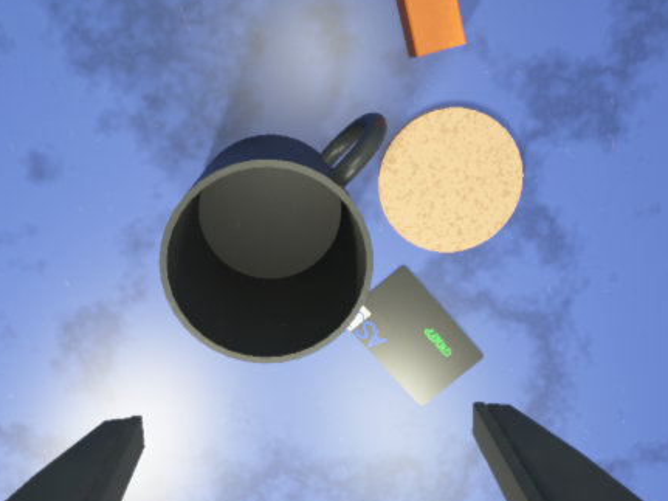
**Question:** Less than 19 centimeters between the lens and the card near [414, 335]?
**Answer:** No

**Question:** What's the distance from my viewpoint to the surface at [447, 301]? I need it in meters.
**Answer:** 0.378

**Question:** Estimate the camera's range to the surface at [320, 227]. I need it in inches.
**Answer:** 13.8

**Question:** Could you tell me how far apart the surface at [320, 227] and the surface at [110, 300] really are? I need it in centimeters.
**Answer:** 13.7

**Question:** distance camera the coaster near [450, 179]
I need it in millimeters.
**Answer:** 351

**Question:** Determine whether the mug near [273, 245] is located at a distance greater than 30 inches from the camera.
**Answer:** No

